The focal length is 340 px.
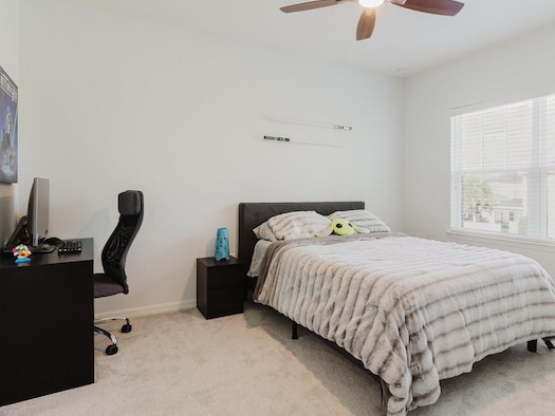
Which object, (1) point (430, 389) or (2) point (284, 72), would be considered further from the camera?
(2) point (284, 72)

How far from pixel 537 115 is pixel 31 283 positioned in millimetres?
4454

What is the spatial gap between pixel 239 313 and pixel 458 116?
3.49m

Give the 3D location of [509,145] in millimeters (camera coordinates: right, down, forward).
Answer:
(2548, -691, 3608)

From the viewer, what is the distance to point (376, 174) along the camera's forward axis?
472 cm

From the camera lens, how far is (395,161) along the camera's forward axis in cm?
487

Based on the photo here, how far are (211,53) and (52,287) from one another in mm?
2636

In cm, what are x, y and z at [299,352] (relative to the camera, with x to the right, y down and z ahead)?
(17, 106, 255)

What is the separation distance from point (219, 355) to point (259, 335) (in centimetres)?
43

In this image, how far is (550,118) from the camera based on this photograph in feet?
10.6

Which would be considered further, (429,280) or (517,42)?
(517,42)

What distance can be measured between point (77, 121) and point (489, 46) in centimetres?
427

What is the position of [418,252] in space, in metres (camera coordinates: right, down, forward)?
(1.12, 0.36, 2.68)

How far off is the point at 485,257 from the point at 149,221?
292 centimetres

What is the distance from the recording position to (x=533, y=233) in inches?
133

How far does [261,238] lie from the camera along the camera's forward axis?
360 cm

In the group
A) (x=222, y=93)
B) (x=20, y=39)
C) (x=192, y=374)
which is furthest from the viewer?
(x=222, y=93)

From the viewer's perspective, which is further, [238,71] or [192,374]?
[238,71]

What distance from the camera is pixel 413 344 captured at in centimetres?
171

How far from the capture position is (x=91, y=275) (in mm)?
2195

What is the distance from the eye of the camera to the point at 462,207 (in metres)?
4.19

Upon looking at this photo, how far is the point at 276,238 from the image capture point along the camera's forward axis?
3395mm

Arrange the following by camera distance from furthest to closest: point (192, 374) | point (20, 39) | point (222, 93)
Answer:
point (222, 93) → point (20, 39) → point (192, 374)
